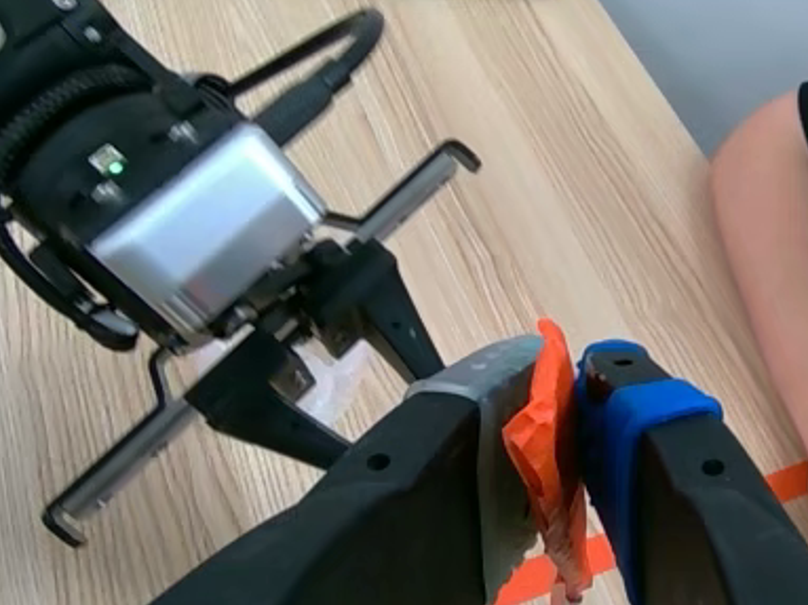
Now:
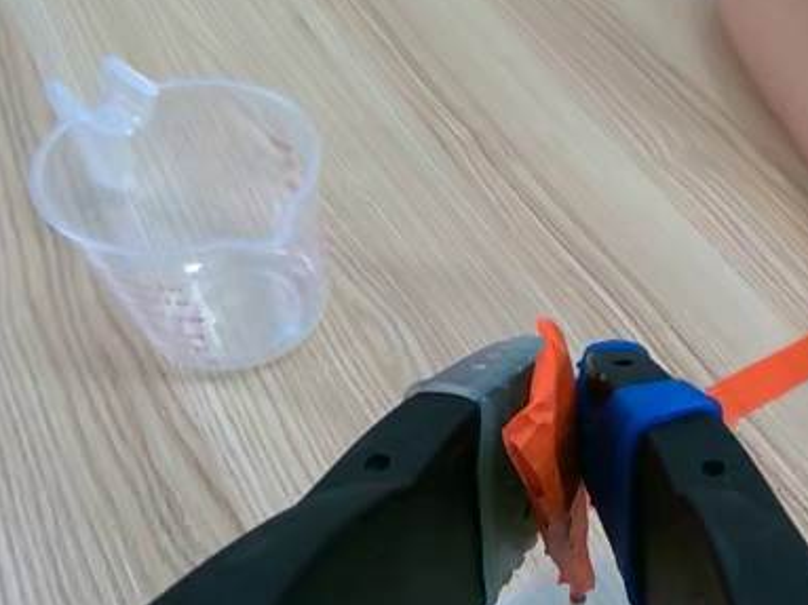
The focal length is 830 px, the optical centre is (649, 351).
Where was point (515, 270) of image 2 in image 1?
hidden
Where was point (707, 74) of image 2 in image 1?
[692, 240]
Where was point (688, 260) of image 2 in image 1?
hidden
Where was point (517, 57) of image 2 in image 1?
[540, 192]
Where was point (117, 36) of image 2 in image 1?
hidden
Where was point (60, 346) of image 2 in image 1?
[130, 386]
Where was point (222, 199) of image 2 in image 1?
hidden
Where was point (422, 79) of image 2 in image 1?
[459, 197]
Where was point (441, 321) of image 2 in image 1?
hidden
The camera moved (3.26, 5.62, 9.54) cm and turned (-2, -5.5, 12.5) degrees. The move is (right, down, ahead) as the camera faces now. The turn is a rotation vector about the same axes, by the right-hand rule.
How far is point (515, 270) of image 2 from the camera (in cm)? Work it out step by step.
Match in image 1: hidden, so can't triangulate
Estimated depth ≈ 39.5 cm
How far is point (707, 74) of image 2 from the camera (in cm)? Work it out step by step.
Match in image 1: (692, 240)
Lens distortion: small
Corrected for the turn = (692, 240) rotated by (2, 5.5, -12.5) degrees = (744, 194)
Parallax in y = 194 - 74 = 120 px
Pixels from centre = 194 - 351 = -157 px
Depth = (focal length · move down - pixels from centre · move ahead) / parallax = (830 · 5.62 - (-157) · 9.54) / 120 = (4664.6 - (-1497.78)) / 120 = 6162.38 / 120 = 51.4 cm
